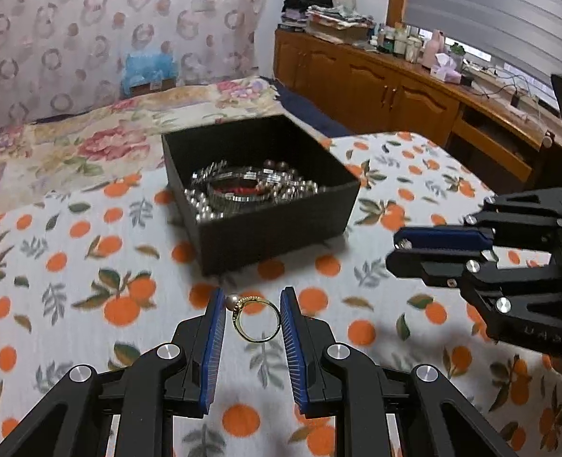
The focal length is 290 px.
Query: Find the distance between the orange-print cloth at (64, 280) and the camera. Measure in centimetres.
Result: 18.3 centimeters.
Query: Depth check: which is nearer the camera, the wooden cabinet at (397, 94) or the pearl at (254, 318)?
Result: The pearl.
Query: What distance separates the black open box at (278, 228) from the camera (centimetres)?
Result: 20.6 centimeters.
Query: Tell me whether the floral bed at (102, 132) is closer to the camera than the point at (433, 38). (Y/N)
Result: Y.
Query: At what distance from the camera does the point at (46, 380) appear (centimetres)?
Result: 12.7 centimeters.
